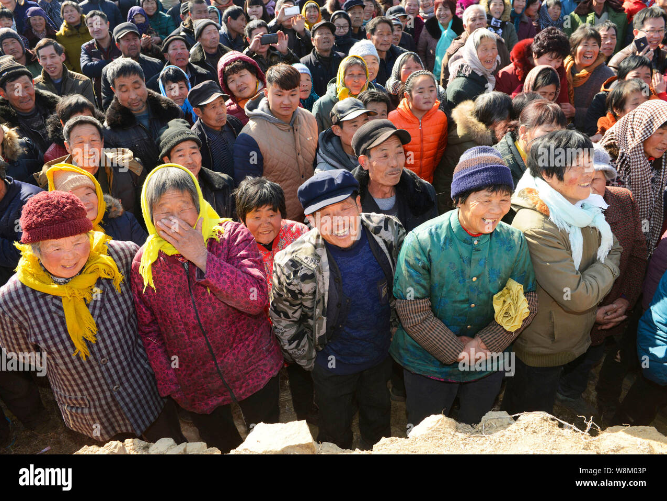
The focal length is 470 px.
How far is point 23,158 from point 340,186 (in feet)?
11.9

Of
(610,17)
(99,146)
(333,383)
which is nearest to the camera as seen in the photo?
(333,383)

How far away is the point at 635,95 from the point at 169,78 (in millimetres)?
4979

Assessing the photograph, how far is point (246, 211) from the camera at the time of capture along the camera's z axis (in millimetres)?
3590

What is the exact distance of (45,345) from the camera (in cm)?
278

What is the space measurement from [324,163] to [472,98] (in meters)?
2.33

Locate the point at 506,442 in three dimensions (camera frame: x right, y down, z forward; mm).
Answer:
(859, 951, 2334)

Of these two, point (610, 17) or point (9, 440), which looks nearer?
point (9, 440)

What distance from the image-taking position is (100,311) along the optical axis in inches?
113

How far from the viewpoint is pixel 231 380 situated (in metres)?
3.08

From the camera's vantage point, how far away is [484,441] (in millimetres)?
2355

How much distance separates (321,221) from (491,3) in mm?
7030

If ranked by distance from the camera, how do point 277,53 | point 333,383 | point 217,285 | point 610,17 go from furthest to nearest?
point 610,17
point 277,53
point 333,383
point 217,285

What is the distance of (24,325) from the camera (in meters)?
2.76

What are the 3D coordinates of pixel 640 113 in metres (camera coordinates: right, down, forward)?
(2.61, -1.16, 3.99)

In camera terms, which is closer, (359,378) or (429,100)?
(359,378)

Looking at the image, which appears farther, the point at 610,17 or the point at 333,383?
the point at 610,17

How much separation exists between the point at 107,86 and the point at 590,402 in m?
6.40

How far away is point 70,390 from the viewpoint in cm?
296

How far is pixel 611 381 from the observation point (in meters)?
4.13

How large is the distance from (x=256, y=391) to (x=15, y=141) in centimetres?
340

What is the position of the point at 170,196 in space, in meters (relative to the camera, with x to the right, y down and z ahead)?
(-0.95, -0.32, 2.73)

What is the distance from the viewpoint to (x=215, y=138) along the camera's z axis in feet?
15.9
